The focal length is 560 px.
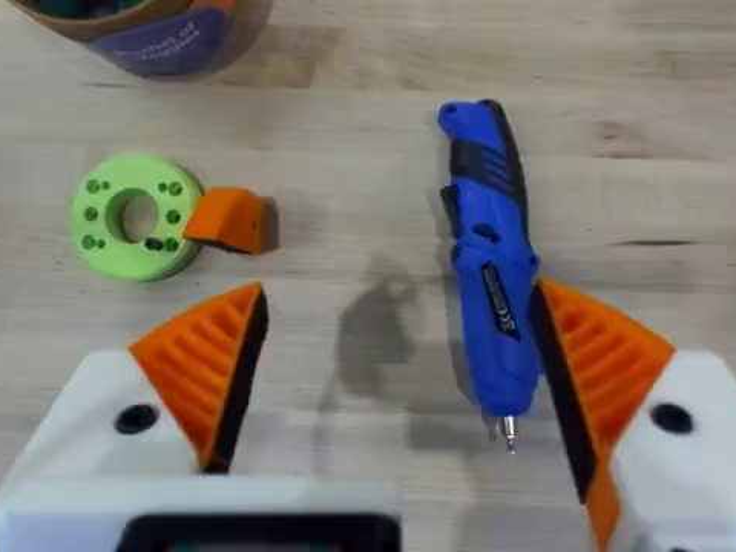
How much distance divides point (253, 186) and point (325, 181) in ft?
0.170

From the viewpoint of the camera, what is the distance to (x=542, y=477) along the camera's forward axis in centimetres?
37.4

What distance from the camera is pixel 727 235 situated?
14.65 inches

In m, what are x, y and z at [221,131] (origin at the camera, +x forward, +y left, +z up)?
(0.407, 0.105, 0.105)

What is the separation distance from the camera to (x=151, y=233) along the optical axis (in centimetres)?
40.5

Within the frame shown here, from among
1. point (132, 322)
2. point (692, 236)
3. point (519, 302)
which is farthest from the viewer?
point (132, 322)

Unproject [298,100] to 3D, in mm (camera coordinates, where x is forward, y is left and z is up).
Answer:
(404, 50, 127)

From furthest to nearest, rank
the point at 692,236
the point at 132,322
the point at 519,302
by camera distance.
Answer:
the point at 132,322
the point at 692,236
the point at 519,302

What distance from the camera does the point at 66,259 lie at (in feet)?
1.348

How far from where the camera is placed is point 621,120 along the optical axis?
0.383 metres

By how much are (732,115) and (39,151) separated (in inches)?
19.45

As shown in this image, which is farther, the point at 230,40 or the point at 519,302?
the point at 230,40

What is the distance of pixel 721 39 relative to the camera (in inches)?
14.99

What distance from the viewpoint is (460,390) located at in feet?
1.252

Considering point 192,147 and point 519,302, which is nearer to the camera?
point 519,302

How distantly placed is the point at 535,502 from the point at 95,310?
0.332m

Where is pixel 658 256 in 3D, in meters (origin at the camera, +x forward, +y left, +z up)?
(0.375, -0.198, 0.013)

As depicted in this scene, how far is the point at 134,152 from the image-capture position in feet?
1.350

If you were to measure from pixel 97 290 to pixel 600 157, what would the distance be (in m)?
0.367

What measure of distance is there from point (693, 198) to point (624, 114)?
75 millimetres

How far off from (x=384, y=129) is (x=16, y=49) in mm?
281

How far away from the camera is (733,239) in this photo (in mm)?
372
